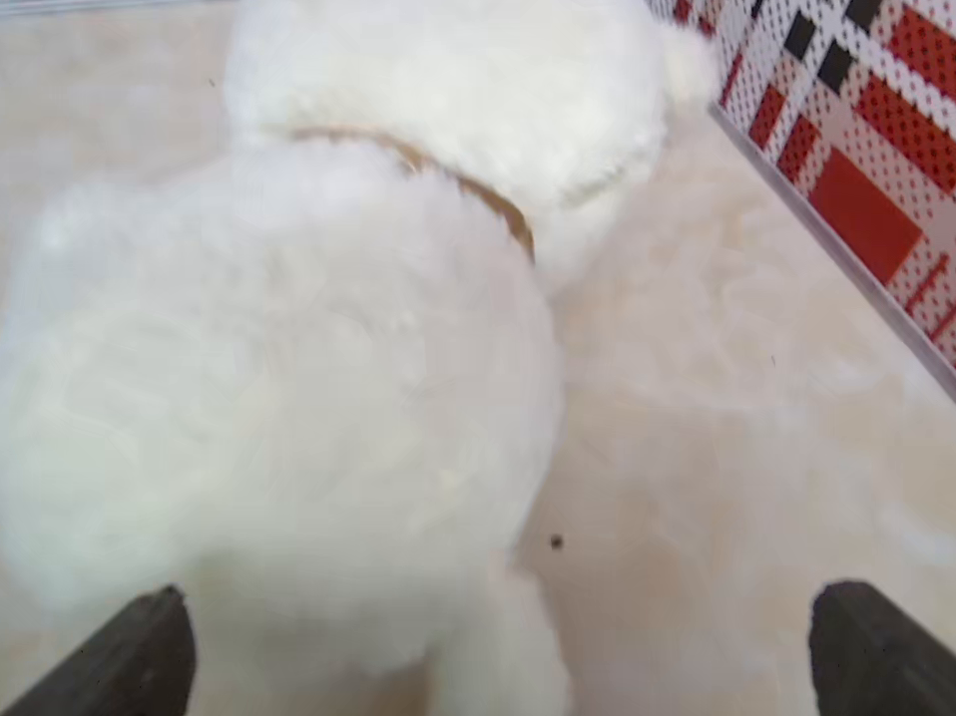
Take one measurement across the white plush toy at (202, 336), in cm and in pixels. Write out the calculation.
Physical size: about 11.6 cm
Edge pixels: (7, 301), (561, 402)
Apparent size = sqrt((561 - 7)^2 + (402 - 301)^2) = 563 px
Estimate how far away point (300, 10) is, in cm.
18.8
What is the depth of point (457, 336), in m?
0.13
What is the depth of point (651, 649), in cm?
18.7
